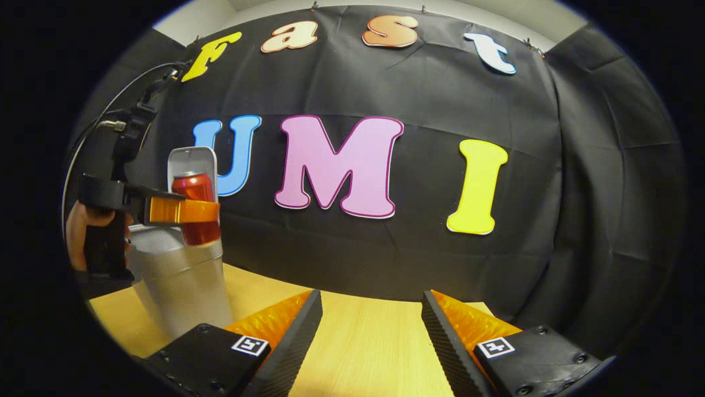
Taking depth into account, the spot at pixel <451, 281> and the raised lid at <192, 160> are 826 millimeters apart.
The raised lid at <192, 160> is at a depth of 354 millimeters.
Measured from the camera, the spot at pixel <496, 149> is 517 millimeters away.
